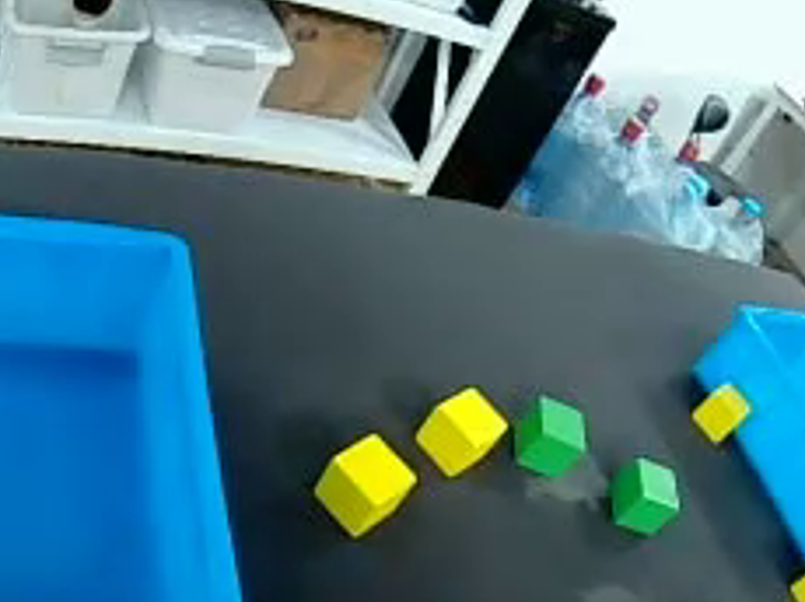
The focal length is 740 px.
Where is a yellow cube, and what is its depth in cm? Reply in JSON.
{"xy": [369, 481], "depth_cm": 32.9}
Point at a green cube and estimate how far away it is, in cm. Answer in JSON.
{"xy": [547, 435], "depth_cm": 38.4}
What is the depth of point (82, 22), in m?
1.28
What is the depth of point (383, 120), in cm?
194.1
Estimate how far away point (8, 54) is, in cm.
135.9
